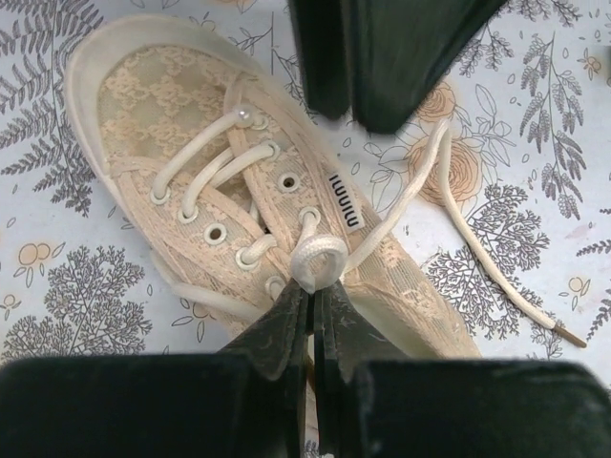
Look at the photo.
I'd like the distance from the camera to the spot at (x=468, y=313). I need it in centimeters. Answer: 21 centimeters
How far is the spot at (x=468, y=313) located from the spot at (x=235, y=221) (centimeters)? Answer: 13 centimeters
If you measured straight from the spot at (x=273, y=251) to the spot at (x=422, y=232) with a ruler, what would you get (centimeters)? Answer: 10 centimeters
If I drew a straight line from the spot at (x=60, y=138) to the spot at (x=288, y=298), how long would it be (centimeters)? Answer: 19 centimeters
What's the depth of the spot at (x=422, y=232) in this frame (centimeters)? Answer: 21 centimeters
